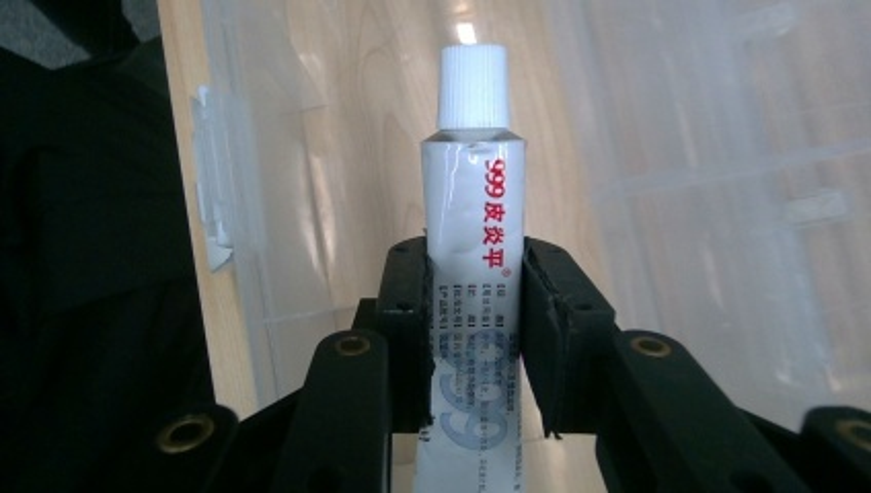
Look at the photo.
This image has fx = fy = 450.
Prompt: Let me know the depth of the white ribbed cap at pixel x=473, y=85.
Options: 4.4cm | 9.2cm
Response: 9.2cm

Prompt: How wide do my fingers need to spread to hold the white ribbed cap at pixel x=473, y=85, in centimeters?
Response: 1.4cm

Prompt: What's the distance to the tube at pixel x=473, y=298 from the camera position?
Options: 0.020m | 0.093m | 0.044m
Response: 0.093m

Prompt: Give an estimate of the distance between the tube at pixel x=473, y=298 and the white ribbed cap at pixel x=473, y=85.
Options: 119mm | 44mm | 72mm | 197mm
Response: 44mm

